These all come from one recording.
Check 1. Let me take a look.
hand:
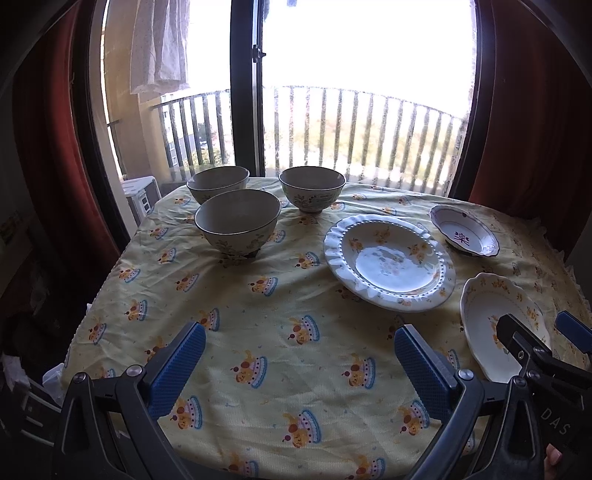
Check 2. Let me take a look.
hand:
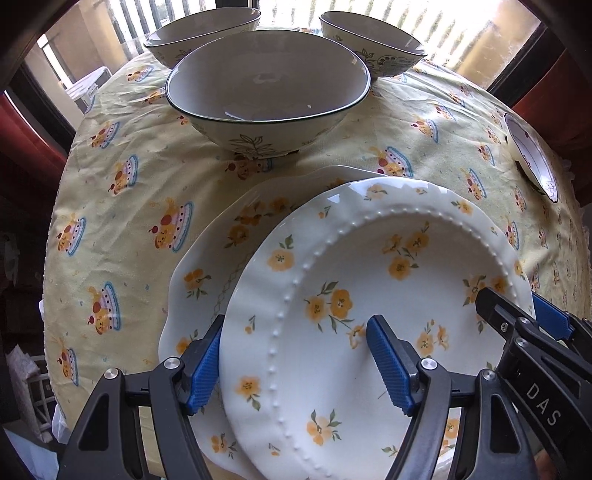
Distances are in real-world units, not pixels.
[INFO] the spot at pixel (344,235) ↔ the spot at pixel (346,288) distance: 30 millimetres
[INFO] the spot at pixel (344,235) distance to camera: 112 millimetres
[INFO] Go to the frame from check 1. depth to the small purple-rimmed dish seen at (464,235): 406 millimetres
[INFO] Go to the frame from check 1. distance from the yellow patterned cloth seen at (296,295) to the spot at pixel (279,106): 623 millimetres
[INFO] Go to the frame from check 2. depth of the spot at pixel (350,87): 112 millimetres
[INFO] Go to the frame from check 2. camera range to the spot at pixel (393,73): 168 millimetres
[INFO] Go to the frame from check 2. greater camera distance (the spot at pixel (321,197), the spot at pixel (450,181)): the spot at pixel (450,181)
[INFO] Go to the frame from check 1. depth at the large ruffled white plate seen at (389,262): 335 millimetres
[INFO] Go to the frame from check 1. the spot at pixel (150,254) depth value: 342 millimetres
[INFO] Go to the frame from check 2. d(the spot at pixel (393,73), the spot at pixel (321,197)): 197 millimetres
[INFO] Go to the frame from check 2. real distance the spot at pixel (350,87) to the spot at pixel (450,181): 138 millimetres
